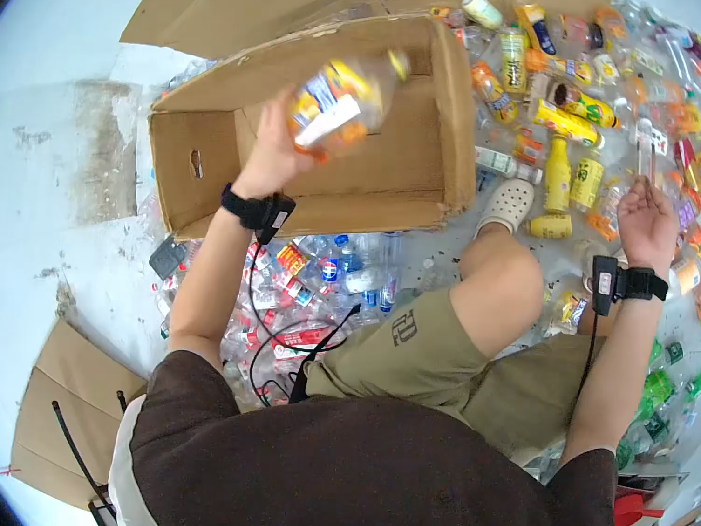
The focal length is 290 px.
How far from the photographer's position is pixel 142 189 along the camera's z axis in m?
0.979

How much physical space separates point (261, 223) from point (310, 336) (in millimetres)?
660

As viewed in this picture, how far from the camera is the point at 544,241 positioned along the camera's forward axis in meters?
0.597

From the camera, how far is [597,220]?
44.3 centimetres

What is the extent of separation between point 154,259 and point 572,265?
4.649 feet

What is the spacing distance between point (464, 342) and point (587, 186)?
502 millimetres

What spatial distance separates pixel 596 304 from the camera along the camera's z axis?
9.57 inches

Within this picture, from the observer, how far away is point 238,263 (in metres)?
0.329

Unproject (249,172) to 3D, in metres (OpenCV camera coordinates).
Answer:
(-0.119, -0.103, 0.307)

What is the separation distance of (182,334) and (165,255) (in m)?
0.871

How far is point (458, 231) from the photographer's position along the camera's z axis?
0.733 m

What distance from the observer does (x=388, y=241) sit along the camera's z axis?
2.625ft

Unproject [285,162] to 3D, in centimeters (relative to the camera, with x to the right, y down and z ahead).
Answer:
(-7.7, -11.6, 31.3)

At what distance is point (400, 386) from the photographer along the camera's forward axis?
0.344m

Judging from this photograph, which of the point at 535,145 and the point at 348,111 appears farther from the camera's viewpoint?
the point at 535,145

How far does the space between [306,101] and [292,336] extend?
764mm

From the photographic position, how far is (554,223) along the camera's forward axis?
538 mm

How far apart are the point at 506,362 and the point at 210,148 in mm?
825

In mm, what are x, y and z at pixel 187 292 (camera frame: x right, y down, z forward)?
(-186, 35, 287)

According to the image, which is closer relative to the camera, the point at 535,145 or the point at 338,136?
the point at 338,136
